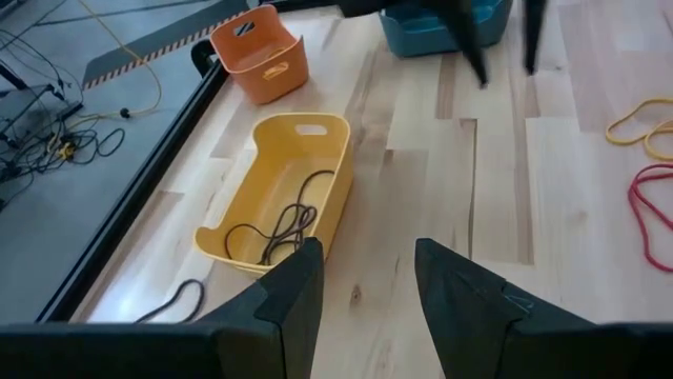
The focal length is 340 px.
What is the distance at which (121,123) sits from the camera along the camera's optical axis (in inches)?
87.23

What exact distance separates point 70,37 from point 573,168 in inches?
178.58

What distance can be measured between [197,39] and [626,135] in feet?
9.836

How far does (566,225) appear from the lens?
25.8cm

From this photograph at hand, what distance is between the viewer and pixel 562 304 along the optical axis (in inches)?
8.98

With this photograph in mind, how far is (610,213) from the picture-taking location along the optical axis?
25.5 cm

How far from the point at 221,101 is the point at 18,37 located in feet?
15.505

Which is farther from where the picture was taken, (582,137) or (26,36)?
(26,36)

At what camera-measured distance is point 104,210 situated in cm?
176.1

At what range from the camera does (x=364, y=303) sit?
0.263 meters

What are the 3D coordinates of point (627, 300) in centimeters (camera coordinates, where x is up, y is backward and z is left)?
(-7.0, -22.0, -18.8)

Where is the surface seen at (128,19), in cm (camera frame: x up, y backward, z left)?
(170.7, -332.2, 207.8)

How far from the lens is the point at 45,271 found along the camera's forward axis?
1.612m

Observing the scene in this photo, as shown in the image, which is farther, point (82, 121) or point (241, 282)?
point (82, 121)

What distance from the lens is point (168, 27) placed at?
9.706 feet

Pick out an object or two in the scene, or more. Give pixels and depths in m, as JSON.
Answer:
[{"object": "yellow basket", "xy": [280, 200], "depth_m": 0.340}]

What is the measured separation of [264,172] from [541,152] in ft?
0.849

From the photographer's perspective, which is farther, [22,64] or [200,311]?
[22,64]
